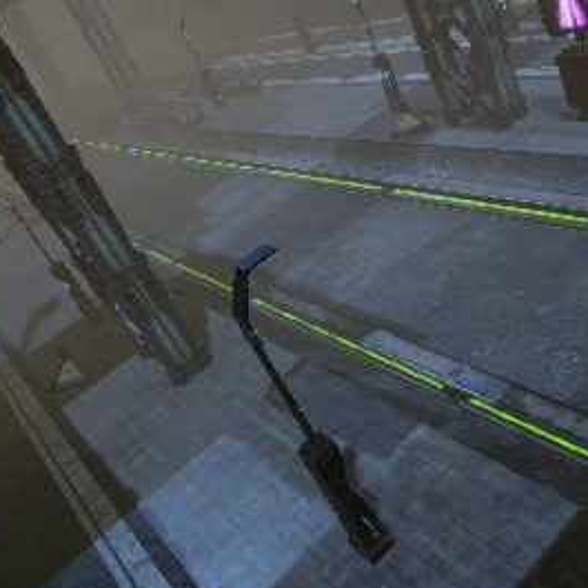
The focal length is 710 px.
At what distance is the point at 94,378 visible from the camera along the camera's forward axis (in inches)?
861

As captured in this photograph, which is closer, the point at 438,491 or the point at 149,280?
the point at 438,491

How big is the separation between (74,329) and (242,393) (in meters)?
10.2

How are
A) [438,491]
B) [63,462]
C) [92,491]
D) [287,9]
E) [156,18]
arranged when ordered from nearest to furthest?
[438,491], [92,491], [63,462], [287,9], [156,18]

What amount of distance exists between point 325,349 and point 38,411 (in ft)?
28.7

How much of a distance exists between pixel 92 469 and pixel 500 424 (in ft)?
32.5

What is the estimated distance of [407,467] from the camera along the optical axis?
13261 mm

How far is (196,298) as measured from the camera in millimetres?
24844

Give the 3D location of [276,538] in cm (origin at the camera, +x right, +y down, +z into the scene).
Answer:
(-26, 448, 1336)

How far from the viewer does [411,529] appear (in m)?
12.1

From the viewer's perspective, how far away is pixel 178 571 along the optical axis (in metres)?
13.8

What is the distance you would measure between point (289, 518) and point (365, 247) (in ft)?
38.4

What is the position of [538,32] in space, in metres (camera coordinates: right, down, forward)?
(11.01, -11.75, 30.45)

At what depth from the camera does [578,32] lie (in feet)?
64.7

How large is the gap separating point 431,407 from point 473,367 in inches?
52.1

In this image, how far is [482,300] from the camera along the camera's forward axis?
1820 cm

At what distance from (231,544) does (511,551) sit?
5.40 metres

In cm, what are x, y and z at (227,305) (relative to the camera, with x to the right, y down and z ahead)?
(-211, 34, 2406)

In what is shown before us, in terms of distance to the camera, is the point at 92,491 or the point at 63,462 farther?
the point at 63,462

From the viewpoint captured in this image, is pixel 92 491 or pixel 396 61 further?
pixel 396 61

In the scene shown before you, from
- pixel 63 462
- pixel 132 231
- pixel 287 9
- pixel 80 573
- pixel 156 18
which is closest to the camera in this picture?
pixel 80 573

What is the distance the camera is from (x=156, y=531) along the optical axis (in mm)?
15054

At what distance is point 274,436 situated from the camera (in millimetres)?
15811
